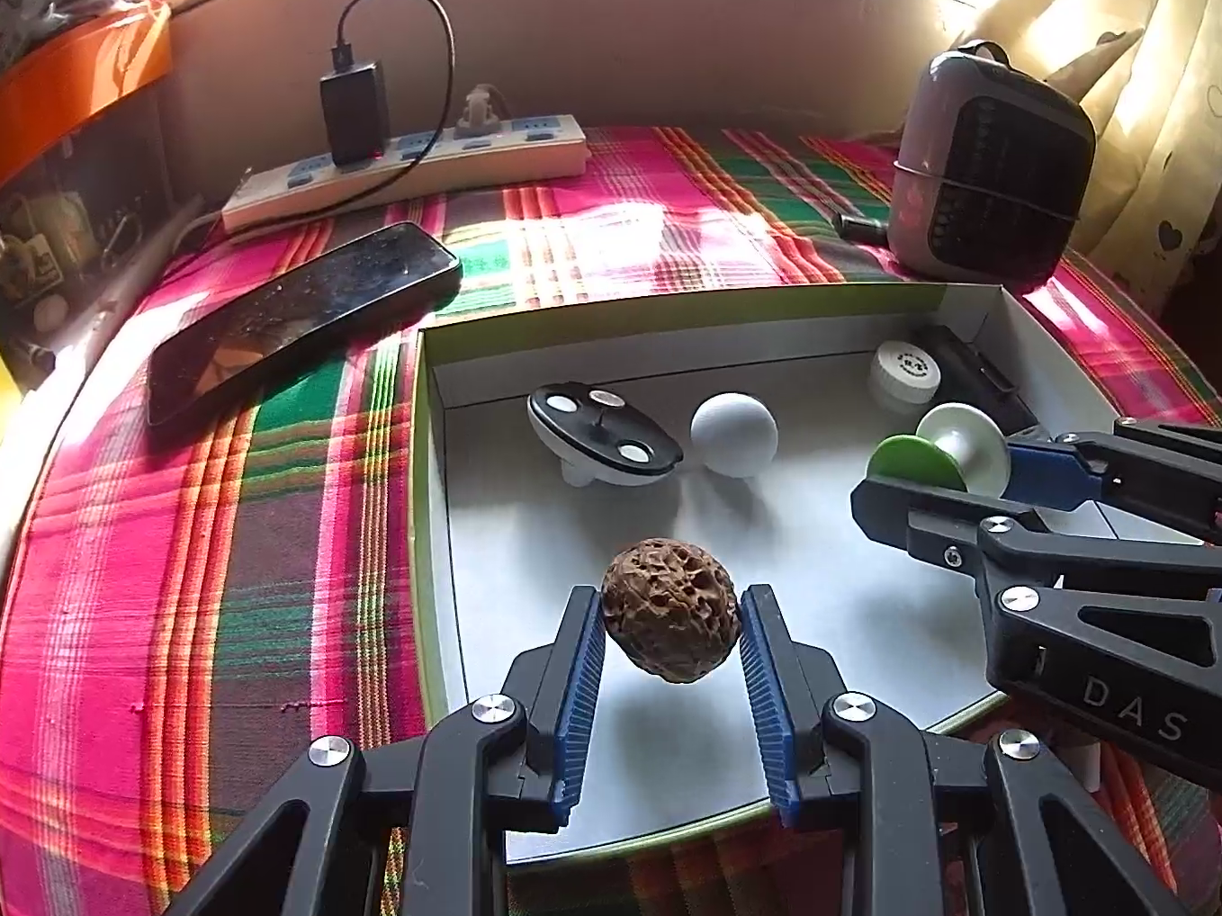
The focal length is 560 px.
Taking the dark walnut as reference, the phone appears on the left side in the photo.
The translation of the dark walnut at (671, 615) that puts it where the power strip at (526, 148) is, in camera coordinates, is 90 mm to the left, 226 mm up and 194 mm forward.
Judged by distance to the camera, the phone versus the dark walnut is farther.
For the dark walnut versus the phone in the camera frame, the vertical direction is down.
